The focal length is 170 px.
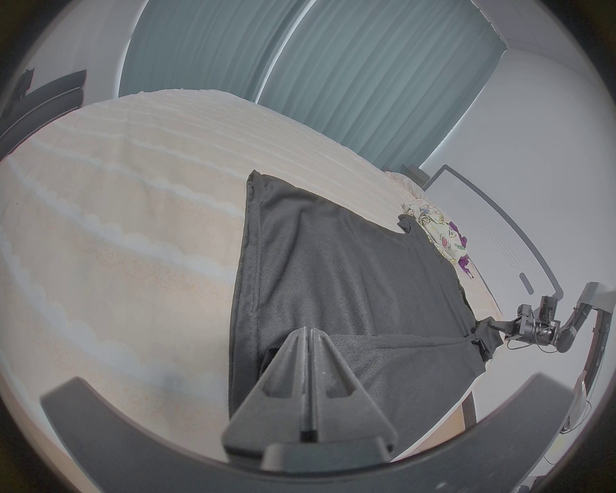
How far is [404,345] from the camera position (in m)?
0.134

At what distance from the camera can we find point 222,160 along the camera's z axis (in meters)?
0.223

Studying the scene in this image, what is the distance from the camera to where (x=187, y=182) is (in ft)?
0.524

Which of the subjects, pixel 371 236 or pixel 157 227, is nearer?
pixel 157 227

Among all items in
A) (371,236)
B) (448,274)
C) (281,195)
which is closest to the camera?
(281,195)

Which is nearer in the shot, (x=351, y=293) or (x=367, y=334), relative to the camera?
(x=367, y=334)

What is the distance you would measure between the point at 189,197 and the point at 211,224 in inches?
1.80

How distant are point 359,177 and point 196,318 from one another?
643 millimetres

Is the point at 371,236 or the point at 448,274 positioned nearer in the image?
the point at 371,236

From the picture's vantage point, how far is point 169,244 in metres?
0.109

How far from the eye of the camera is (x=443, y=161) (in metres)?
1.328

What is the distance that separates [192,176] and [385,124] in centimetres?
179.6

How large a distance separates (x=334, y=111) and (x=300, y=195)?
1.502 meters

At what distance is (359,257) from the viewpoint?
0.215 meters

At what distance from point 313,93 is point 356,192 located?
1314 mm

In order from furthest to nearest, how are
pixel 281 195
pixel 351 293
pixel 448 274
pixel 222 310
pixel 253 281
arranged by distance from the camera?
1. pixel 448 274
2. pixel 281 195
3. pixel 351 293
4. pixel 253 281
5. pixel 222 310

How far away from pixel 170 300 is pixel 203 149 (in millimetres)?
246

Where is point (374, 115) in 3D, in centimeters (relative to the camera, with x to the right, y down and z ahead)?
(62.6, -121.2, 122.4)

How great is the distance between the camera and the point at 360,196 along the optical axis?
1.382 feet

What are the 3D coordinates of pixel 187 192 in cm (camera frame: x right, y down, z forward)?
(-12.7, -5.7, 15.0)

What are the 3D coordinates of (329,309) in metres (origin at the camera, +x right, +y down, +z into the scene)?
(0.019, 0.055, 0.139)

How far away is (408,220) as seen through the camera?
45.1 centimetres

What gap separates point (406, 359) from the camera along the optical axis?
123 millimetres
